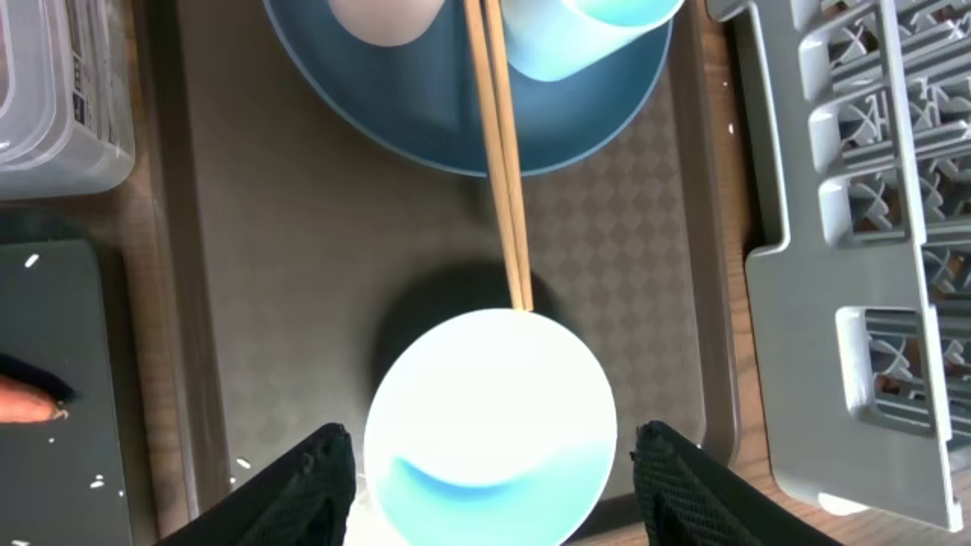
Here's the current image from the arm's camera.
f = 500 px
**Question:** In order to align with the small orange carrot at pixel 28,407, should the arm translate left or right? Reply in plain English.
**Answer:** To line up with the small orange carrot at pixel 28,407, the gripper must shift left.

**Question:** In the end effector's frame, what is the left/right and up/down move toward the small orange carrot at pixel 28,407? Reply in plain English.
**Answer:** To center the small orange carrot at pixel 28,407 on the tool axis, the gripper moves 19.1 cm left and 6.7 cm down.

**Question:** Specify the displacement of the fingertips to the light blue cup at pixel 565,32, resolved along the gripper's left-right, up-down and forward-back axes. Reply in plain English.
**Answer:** I can touch the light blue cup at pixel 565,32 with my fingertips by moving 3.4 cm right, 7.2 cm up and 17.4 cm forward.

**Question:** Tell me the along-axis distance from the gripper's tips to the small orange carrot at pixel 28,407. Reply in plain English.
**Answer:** Measured along the approach axis, the fingertips are short of the small orange carrot at pixel 28,407 by 8.7 cm.

